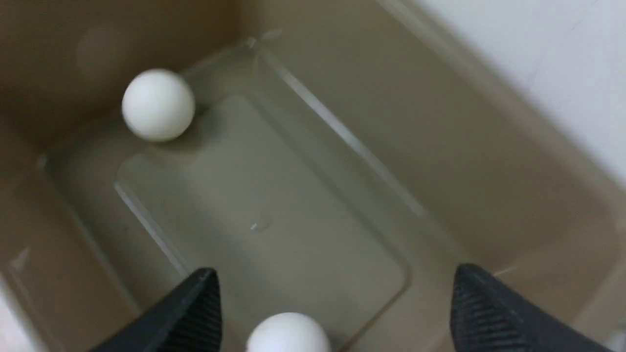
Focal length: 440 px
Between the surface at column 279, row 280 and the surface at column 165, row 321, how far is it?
15.4 centimetres
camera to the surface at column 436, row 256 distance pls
25.0 centimetres
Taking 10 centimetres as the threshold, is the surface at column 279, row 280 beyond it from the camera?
yes
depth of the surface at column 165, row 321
8.6 centimetres
